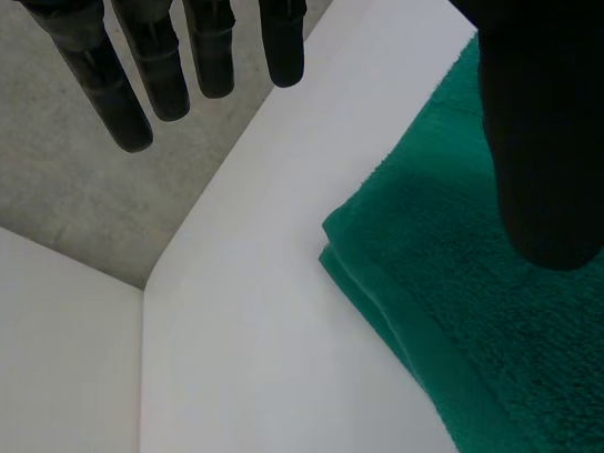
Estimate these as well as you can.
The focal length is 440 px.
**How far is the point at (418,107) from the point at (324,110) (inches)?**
Approximately 5.6 inches

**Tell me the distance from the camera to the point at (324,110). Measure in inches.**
Approximately 16.3 inches

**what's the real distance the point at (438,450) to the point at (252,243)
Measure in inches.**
Approximately 10.3 inches

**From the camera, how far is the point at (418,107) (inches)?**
Approximately 11.2 inches

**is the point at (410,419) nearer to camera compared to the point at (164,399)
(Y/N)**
Y

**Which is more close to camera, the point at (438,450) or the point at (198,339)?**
The point at (438,450)

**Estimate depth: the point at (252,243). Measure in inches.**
Approximately 15.6 inches

